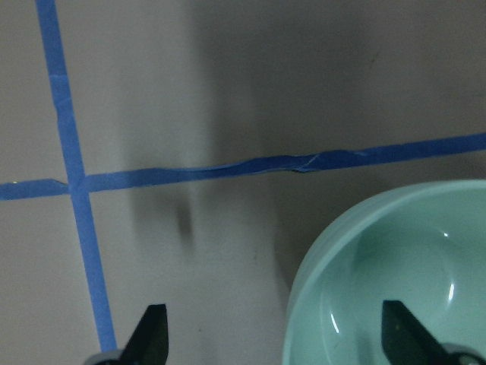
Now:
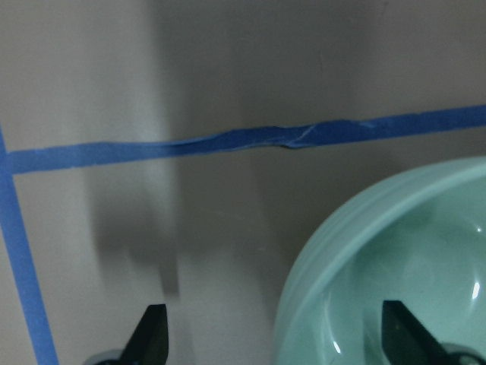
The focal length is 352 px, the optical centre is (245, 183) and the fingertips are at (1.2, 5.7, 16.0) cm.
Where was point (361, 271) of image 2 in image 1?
[355, 270]
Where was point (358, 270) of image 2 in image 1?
[354, 270]
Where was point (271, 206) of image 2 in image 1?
[284, 217]
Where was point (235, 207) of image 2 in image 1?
[255, 218]
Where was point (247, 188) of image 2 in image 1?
[265, 203]
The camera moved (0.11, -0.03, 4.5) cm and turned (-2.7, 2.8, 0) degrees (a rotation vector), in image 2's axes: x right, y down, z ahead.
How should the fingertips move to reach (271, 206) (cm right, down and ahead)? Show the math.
In image 1: (284, 217)
Lens distortion: small
With the camera's turn undone = (284, 217) rotated by (2.7, -2.8, 0) degrees = (267, 200)
Shift in y = 200 − 206 = -6 px, too small to triangulate
Estimated depth ≈ 16.3 cm
Right of the camera = (x − centre x) × depth / focal length = (271 − 245) × 16.3 / 352 = 1.2 cm
Down from the camera = (y − centre y) × depth / focal length = (206 − 183) × 16.3 / 352 = 1.1 cm
Offset = (right, down, depth) − fingertips = (1.2, 1.1, 16.3) − (1.2, 5.7, 16.0) = (0.0, -4.6, 0.3) cm
Would the fingertips close on that exact spot? no
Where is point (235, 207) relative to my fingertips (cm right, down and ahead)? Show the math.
In image 1: (255, 218)
Lens distortion: small
With the camera's turn undone = (255, 218) rotated by (2.7, -2.8, 0) degrees = (238, 201)
Shift in y = 201 − 207 = -6 px, too small to triangulate
Estimated depth ≈ 16.2 cm
Right of the camera = (x − centre x) × depth / focal length = (235 − 245) × 16.2 / 352 = -0.5 cm
Down from the camera = (y − centre y) × depth / focal length = (207 − 183) × 16.2 / 352 = 1.1 cm
Offset = (right, down, depth) − fingertips = (-0.5, 1.1, 16.2) − (1.2, 5.7, 16.0) = (-1.7, -4.6, 0.2) cm
Would the fingertips close on that exact spot? no
